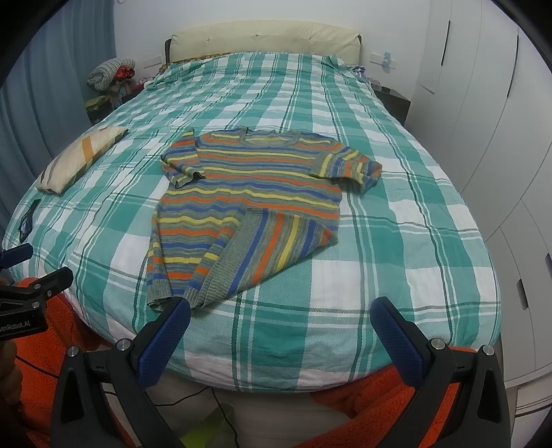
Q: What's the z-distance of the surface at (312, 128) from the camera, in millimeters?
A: approx. 575 mm
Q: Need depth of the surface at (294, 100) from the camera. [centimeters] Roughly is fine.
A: approx. 79 cm
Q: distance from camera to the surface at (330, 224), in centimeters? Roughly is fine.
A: approx. 34 cm
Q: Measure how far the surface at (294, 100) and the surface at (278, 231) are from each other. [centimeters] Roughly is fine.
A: approx. 76 cm
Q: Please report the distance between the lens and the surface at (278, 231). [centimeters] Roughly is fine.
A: approx. 32 cm
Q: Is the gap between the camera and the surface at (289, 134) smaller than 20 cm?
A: no
